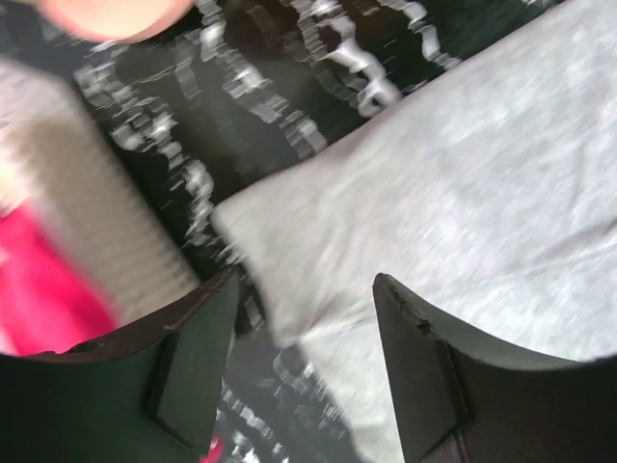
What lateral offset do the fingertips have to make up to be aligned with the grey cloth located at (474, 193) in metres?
right 0.099 meters
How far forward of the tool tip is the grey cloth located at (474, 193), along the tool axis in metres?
0.081 meters
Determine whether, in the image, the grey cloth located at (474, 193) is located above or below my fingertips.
above
